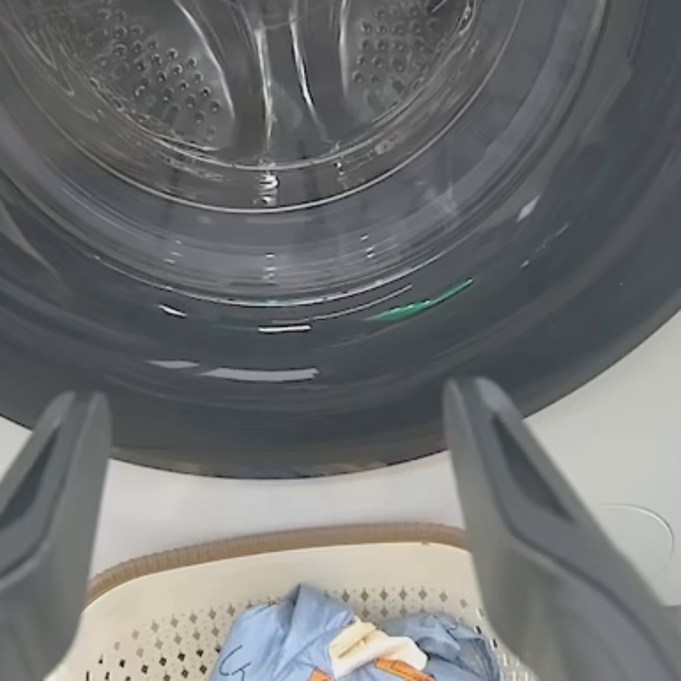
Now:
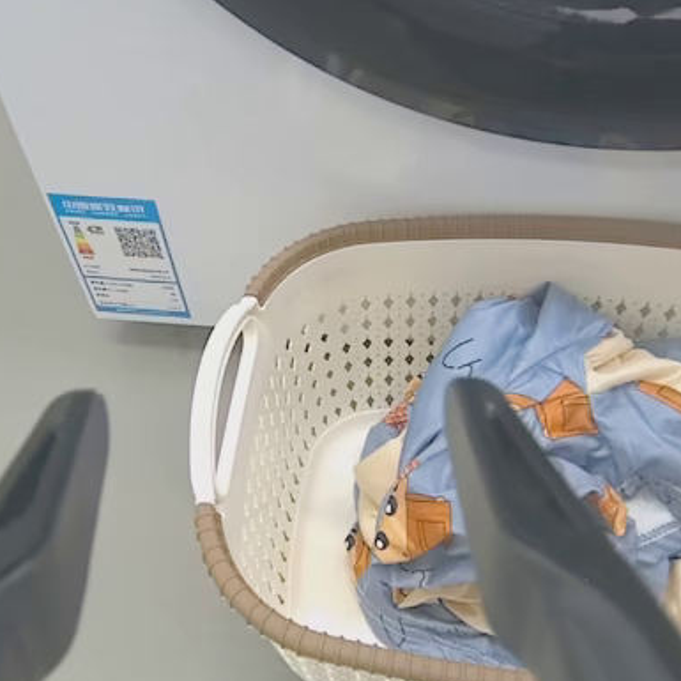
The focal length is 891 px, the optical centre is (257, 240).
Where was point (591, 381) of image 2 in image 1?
[337, 667]
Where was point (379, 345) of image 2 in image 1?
[174, 661]
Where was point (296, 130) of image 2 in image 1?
hidden
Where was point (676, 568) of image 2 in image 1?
out of view
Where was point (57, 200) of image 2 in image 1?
out of view
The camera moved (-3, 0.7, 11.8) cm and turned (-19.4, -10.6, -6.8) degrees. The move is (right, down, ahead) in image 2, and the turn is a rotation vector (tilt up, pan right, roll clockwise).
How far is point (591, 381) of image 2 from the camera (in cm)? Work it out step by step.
Match in image 1: (337, 667)
Lens distortion: small
Corrected for the turn = (337, 667) rotated by (19.4, 10.6, 6.8) degrees = (462, 359)
Parallax in x = 462 - 591 = -129 px
Pixels from centre = 462 - 257 = 205 px
Depth = (focal length · move right - pixels from centre · move ahead) / parallax = (891 · (-3) - 205 · 11.8) / (-129) = (-2673 - 2419) / (-129) = -5092 / (-129) = 39.5 cm
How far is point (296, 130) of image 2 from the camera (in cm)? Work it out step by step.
Match in image 1: hidden, so can't triangulate
Depth ≈ 43.0 cm
